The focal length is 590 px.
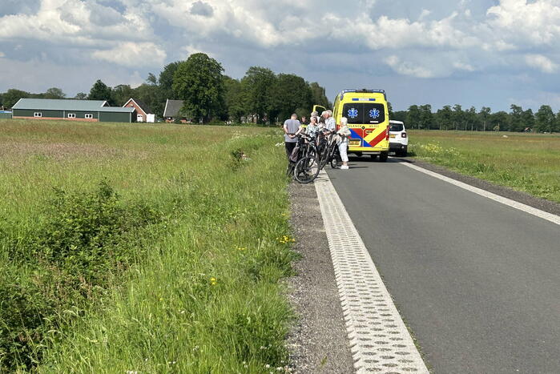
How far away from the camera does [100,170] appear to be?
17.9 metres

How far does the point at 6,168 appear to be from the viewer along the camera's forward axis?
1756 centimetres

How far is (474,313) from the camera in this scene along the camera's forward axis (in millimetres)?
4934

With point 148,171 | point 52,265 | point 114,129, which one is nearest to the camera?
point 52,265

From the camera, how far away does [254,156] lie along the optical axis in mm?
23031

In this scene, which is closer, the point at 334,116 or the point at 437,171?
the point at 437,171

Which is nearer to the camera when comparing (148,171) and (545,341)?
(545,341)

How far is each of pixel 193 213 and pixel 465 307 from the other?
5.92 meters

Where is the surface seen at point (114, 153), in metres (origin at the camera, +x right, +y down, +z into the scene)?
(-7.32, -1.49, 26.17)

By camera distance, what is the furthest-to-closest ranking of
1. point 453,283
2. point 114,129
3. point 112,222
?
point 114,129 > point 112,222 > point 453,283

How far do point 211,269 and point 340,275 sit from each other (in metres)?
1.32

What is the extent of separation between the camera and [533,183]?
1628 cm

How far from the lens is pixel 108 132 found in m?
51.9

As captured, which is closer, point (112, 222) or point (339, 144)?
point (112, 222)

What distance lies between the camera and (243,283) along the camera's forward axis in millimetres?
5438

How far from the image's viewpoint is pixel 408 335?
4383 mm

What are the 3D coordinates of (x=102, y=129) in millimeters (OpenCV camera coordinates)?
(-17585, -5703, 58625)

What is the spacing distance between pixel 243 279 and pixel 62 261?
4.37 meters

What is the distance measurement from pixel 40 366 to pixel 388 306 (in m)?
2.96

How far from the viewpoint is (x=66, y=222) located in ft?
31.6

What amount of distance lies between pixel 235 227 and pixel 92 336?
342 cm

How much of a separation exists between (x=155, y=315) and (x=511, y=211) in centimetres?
802

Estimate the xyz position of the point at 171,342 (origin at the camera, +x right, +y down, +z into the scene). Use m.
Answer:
(-0.75, 1.07, 4.07)
